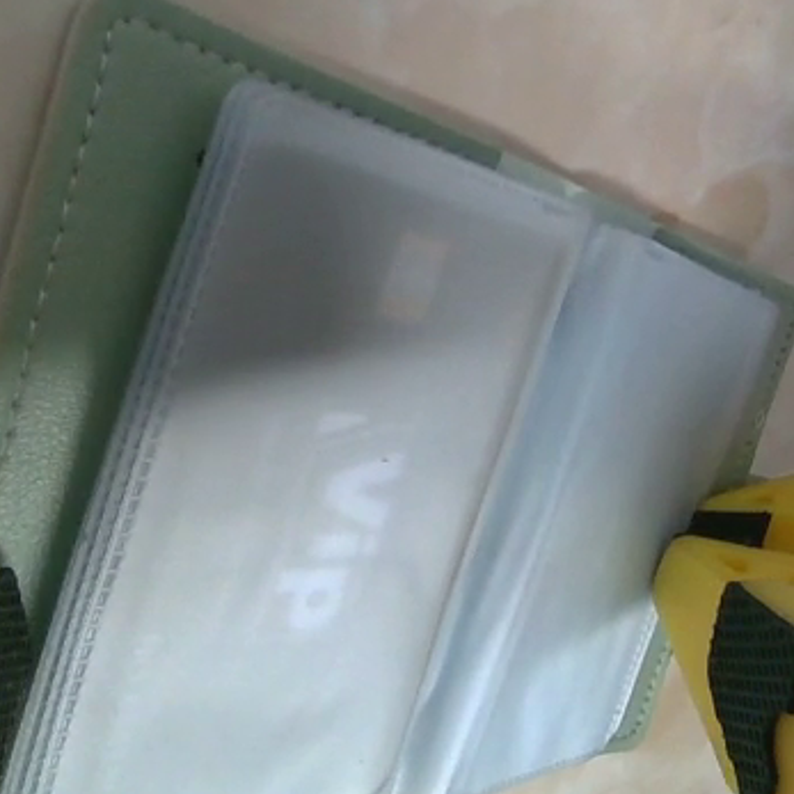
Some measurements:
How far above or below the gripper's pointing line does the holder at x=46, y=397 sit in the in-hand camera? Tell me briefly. Nudge it 21 millimetres up.
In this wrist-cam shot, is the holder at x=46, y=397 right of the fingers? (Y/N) N
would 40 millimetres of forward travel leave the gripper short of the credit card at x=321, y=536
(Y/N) N
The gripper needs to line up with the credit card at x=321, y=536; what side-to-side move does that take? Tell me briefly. 6 millimetres to the left.
